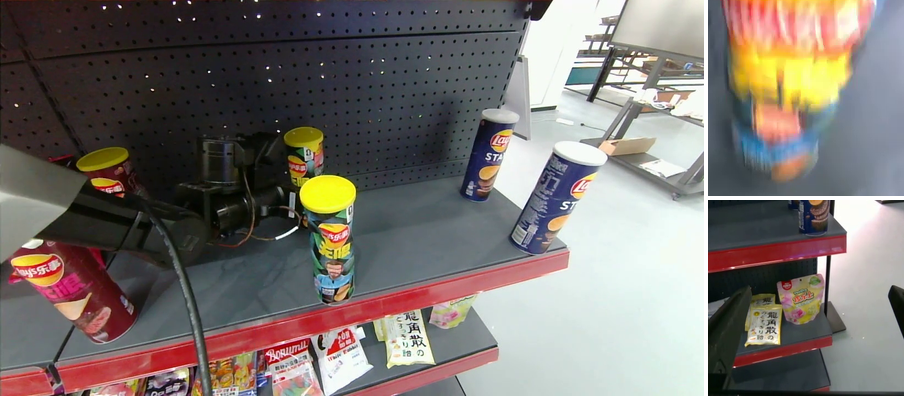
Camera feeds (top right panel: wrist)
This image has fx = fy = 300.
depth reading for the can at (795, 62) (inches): 4.2
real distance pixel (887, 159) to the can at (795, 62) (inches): 6.0
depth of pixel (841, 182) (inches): 8.9
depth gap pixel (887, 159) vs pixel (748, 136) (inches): 2.8
